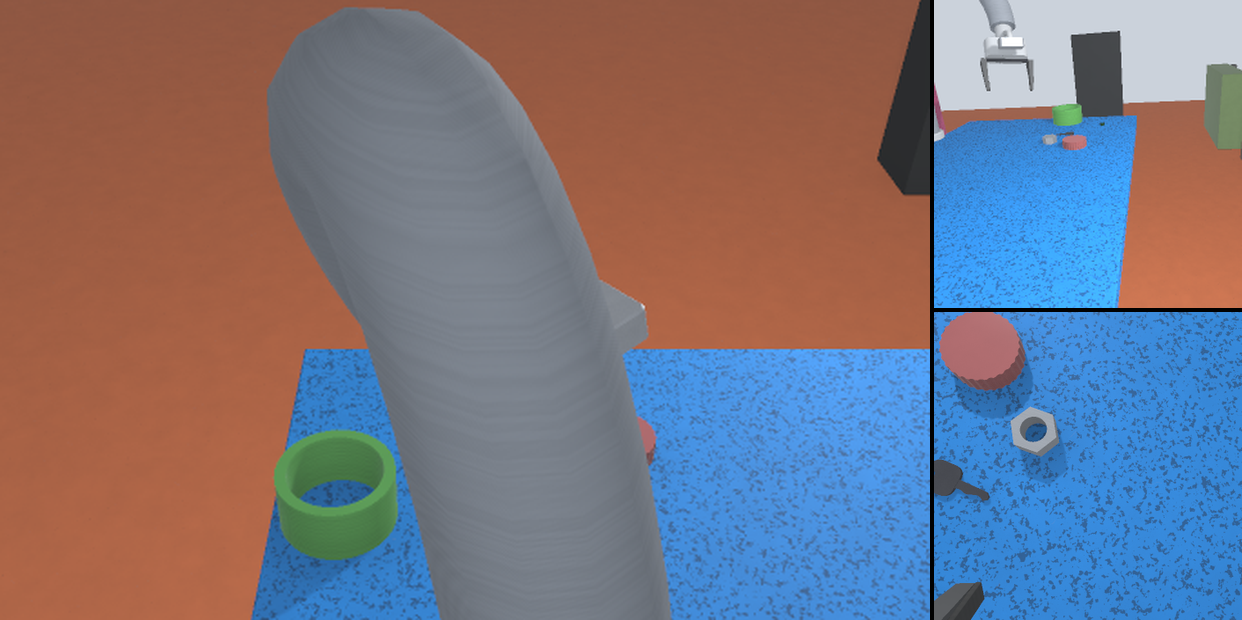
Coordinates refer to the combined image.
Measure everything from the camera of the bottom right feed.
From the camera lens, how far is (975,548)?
9.31 inches

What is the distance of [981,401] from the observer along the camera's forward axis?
0.838ft

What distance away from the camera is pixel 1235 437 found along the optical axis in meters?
0.24

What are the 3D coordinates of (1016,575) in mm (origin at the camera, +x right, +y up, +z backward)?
(-53, -82, -232)

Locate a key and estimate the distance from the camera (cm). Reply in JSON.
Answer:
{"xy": [948, 480], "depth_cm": 24.2}

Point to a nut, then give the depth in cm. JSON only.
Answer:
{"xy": [1031, 419], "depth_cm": 24.0}

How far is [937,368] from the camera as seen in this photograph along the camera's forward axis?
10.29 inches

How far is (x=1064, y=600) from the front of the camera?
22.7 centimetres

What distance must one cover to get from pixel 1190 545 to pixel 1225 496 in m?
0.05

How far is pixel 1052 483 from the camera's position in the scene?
0.24m

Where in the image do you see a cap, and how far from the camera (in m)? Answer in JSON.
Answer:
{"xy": [982, 350], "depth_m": 0.241}

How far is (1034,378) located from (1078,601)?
184 millimetres

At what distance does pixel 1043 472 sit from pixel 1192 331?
187 millimetres

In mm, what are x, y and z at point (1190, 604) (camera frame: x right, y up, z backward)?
(80, -108, -222)

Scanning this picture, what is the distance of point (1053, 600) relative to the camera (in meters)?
0.23

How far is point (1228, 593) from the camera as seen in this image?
22.2 cm
